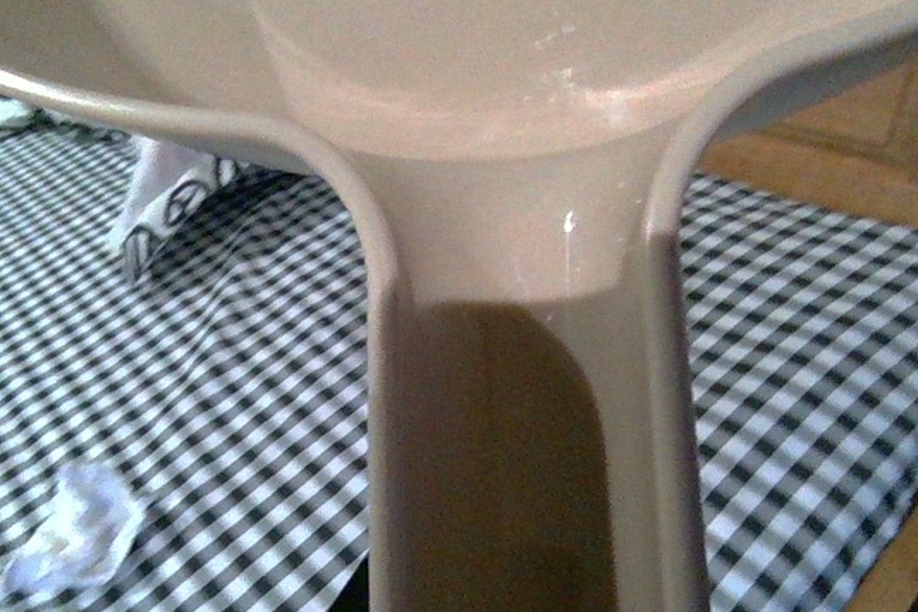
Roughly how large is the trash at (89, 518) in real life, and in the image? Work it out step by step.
True span ≈ 8.1 cm
Edge pixels: (48, 594), (115, 472)
Span in pixels = √((115 − 48)² + (594 − 472)²) = 139 px
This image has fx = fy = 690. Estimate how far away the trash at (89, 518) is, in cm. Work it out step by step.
Distance = focal length × true span ÷ span in pixels = 690 × 8.1 ÷ 139 = 40.2 cm
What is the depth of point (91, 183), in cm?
75.8
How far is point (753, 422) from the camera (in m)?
0.380
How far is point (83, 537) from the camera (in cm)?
40.9
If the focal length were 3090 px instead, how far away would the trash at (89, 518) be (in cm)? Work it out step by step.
Distance = focal length × true span ÷ span in pixels = 3090 × 8.1 ÷ 139 = 180.1 cm
